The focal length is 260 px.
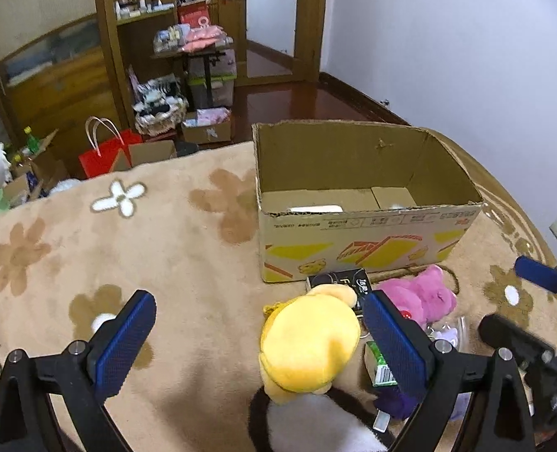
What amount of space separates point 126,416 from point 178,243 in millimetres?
208

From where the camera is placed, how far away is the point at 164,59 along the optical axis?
1.067m

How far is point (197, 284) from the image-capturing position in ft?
0.849

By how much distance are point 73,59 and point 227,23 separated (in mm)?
1057

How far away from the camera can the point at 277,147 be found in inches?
11.65

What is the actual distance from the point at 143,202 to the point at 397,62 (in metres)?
1.616

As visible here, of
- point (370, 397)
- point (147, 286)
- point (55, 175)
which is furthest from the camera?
point (55, 175)

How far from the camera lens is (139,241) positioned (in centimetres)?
28.9

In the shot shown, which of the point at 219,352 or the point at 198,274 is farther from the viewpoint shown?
the point at 198,274

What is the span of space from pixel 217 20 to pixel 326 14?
0.881 metres

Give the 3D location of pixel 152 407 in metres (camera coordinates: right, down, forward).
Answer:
(-0.108, 0.165, 0.165)

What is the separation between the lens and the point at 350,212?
0.188 m

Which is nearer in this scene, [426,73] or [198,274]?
[198,274]

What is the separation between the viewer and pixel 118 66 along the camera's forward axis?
0.816 meters

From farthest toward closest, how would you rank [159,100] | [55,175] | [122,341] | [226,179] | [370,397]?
1. [159,100]
2. [55,175]
3. [226,179]
4. [370,397]
5. [122,341]

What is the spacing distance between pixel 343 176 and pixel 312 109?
1.448 meters

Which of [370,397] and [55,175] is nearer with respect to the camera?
[370,397]

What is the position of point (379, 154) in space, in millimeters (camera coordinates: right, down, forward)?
(138, -95, 318)

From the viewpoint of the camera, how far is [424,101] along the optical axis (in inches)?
46.21

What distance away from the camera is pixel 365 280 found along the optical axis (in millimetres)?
249

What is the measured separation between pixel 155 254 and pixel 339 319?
0.218 m

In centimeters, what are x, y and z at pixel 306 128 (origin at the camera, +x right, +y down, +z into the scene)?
(3.3, -11.2, 27.9)

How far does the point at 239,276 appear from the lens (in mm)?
269
